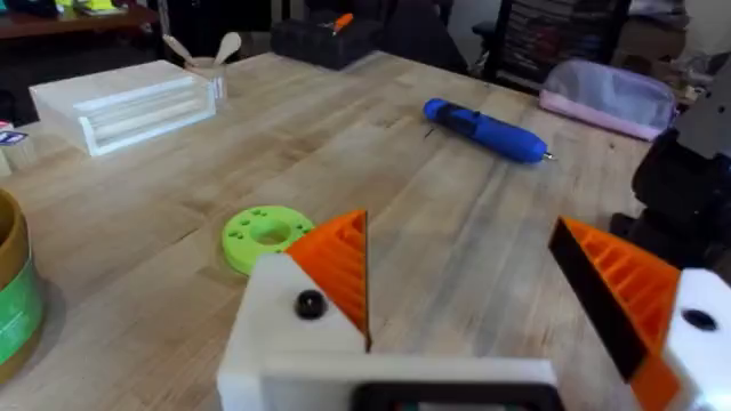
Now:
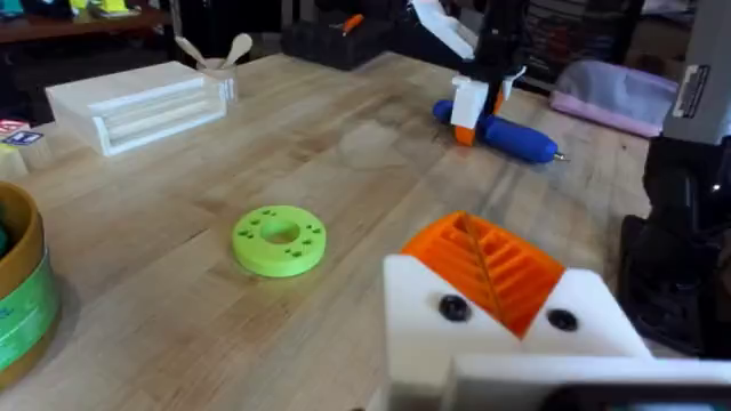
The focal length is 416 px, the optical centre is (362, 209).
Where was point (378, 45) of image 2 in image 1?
[368, 44]
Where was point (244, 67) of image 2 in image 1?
[234, 66]
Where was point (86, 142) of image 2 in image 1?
[71, 142]
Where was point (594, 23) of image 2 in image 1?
[581, 23]
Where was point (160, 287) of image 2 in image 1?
[148, 289]
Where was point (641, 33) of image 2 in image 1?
[627, 34]
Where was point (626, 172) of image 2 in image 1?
[614, 172]
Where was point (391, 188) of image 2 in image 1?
[382, 188]
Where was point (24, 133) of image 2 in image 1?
[7, 133]
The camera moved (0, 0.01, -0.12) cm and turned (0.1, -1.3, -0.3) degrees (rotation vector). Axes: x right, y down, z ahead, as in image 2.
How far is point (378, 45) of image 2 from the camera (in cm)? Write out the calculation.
Same point in image 1: (368, 44)
Lens distortion: small
With the camera's turn undone = (368, 44) rotated by (-0.1, 1.3, 0.3) degrees = (378, 45)
Shift in x = 378 - 378 = 0 px, too small to triangulate
Estimated depth ≈ 95.2 cm
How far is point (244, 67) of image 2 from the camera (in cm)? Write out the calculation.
Same point in image 1: (234, 66)
Lens distortion: small
With the camera's turn undone = (234, 66) rotated by (-0.1, 1.3, 0.3) degrees = (245, 67)
Shift in x = 245 - 244 = 1 px, too small to triangulate
Estimated depth ≈ 82.1 cm
